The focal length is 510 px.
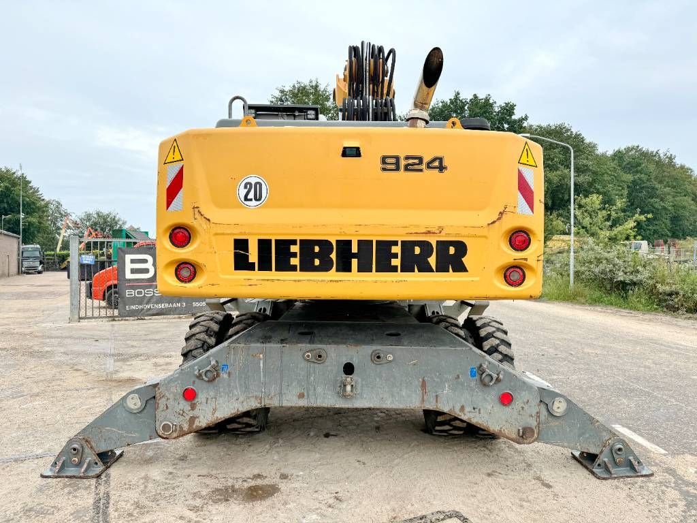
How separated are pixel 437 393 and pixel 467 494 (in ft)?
2.17

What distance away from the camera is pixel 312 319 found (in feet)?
13.6

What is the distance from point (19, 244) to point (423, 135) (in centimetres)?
4823

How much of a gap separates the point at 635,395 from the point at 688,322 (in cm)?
873

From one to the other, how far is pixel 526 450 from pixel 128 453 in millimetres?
2989

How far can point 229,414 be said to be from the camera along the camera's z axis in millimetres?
3205

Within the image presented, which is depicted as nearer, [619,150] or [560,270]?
[560,270]

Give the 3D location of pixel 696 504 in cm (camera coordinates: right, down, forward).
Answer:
(213, 148, 314)

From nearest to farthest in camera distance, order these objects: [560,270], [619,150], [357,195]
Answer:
[357,195], [560,270], [619,150]

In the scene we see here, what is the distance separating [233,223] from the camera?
10.0ft

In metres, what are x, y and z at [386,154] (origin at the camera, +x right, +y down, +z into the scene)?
(0.22, -0.63, 3.06)

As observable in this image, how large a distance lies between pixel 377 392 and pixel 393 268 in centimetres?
79

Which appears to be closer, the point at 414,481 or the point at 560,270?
the point at 414,481

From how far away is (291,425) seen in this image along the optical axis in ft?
14.5

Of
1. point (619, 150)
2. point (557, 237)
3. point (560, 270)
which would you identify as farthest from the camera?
point (619, 150)

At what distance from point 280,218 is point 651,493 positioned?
290 centimetres

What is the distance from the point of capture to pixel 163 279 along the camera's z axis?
3.08m

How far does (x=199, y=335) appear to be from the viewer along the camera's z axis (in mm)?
3992

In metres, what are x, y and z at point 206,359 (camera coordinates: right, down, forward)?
(-0.89, 0.61, 3.22)

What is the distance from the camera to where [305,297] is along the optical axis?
10.1 feet

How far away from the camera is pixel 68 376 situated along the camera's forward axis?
6379mm

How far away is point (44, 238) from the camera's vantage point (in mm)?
60938

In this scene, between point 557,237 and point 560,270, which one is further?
point 557,237
